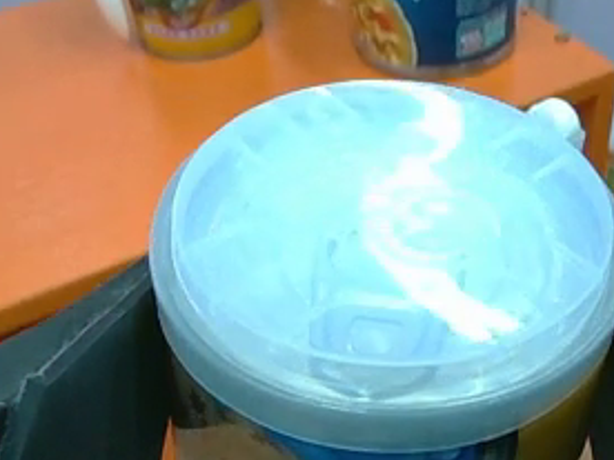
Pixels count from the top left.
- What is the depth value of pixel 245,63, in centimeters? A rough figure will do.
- 44 cm, roughly.
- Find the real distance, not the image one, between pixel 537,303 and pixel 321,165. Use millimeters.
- That's roughly 37 mm.
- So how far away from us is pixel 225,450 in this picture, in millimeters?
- I'd estimate 118 mm.
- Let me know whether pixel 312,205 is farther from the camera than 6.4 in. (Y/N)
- N
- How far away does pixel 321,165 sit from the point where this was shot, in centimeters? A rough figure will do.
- Roughly 12 cm from the viewpoint.
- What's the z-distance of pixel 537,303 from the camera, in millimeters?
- The depth is 104 mm.
